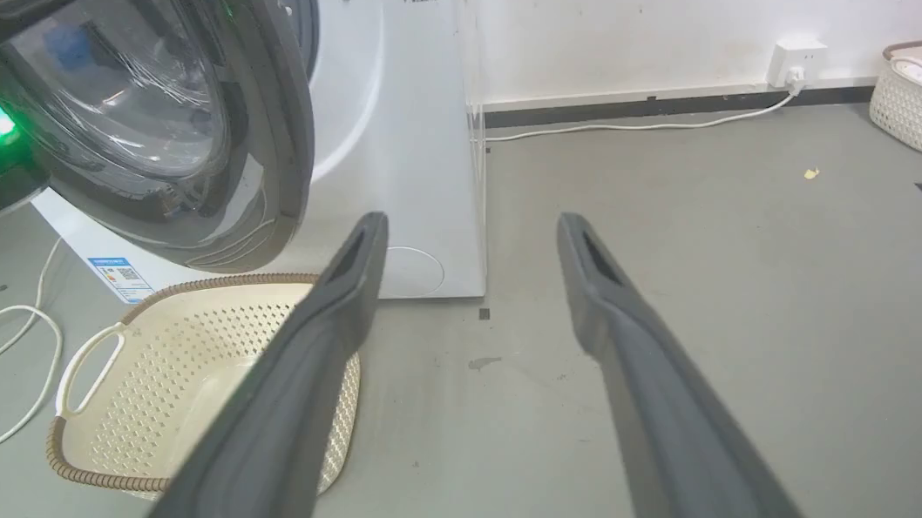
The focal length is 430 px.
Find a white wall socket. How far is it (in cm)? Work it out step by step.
Location: (797, 53)
Opposite edges: (771, 62), (825, 62)
Span in pixels = 825 - 771 = 54 px
Real span ≈ 11.3 cm
Distance = focal length * real span / span in pixels = 430 * 11.3 / 54 = 90.0 cm
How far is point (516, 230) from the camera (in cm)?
79.2
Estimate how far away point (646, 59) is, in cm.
94.0
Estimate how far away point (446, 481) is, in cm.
48.9
